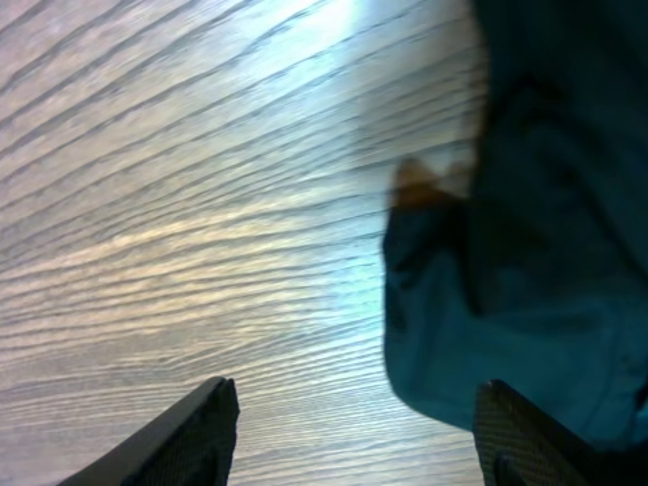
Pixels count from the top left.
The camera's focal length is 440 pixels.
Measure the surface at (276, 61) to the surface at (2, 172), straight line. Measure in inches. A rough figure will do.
5 inches
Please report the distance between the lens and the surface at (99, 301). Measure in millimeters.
226 millimeters
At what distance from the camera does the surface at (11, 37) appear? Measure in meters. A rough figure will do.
0.16 meters
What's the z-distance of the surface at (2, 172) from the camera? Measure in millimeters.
191 millimeters
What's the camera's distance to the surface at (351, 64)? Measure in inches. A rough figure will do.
5 inches
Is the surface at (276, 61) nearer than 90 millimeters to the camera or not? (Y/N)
N
